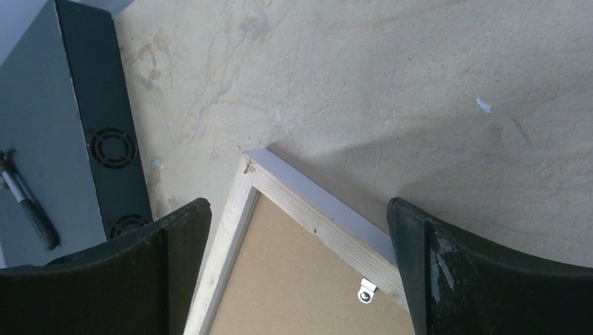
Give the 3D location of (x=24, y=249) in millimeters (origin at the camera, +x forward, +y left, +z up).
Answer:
(416, 385, -107)

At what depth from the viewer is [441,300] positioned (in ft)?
0.309

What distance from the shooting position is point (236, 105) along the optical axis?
203 mm

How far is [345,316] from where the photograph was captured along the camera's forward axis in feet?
0.583

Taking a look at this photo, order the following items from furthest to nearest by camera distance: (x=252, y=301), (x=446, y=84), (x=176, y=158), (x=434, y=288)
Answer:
(x=176, y=158) > (x=252, y=301) > (x=446, y=84) > (x=434, y=288)

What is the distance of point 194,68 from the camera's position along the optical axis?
22.2 centimetres

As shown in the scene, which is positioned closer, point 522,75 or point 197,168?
point 522,75

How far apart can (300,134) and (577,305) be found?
0.142 meters

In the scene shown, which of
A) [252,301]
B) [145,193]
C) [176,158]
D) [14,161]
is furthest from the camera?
[14,161]

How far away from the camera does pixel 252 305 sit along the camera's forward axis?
0.224 m

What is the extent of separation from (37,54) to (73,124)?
8.5 centimetres

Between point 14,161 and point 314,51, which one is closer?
point 314,51

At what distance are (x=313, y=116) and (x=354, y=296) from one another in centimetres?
10.4

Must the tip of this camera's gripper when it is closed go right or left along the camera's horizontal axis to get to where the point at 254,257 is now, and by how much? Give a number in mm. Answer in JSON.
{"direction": "left", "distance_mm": 31}

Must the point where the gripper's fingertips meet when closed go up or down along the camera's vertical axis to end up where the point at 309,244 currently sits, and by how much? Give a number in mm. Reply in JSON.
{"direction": "down", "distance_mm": 28}

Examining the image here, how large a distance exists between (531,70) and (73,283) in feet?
0.507

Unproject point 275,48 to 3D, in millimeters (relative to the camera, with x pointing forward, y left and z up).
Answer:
(178, 16, 73)

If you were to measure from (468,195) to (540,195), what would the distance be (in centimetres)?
2.5

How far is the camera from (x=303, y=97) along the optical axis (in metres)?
0.172

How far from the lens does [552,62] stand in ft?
0.358

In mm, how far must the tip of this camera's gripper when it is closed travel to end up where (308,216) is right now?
21

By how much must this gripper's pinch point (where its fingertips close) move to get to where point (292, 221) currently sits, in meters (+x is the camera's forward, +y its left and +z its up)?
(0.037, 0.004, -0.015)

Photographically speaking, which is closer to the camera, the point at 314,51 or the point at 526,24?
the point at 526,24

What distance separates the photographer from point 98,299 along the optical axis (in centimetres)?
6.8

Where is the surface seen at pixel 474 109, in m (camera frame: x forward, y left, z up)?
(0.125, -0.072, 0.026)

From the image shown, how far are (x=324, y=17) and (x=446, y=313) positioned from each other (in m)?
0.143

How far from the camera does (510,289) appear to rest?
6.3cm
